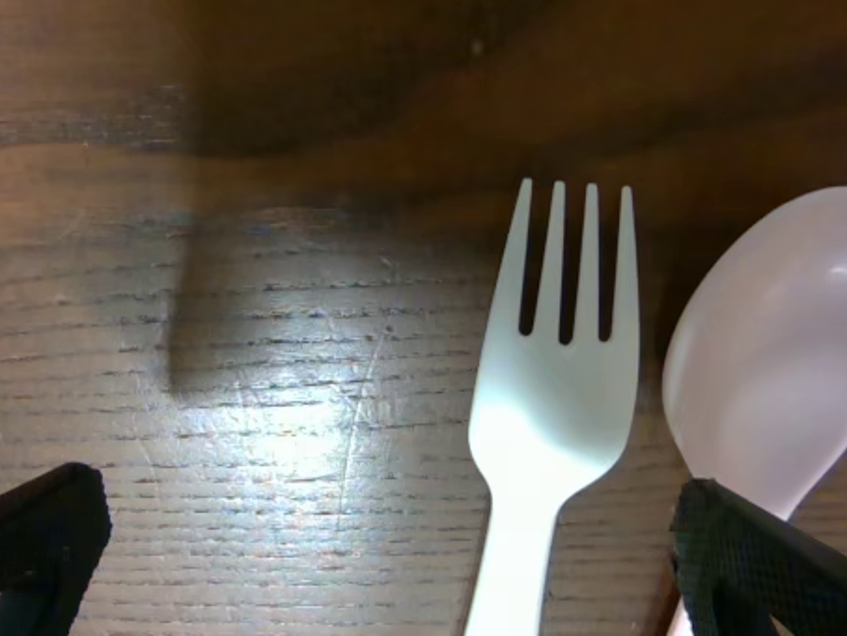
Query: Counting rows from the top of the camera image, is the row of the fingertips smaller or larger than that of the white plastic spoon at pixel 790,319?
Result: Larger
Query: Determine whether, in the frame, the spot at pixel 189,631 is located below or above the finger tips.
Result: Below
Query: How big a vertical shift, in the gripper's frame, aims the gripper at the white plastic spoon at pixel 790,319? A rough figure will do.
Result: 3 cm up
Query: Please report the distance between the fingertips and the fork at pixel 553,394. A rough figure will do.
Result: Approx. 3 cm
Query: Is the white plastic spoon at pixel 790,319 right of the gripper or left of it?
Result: Right
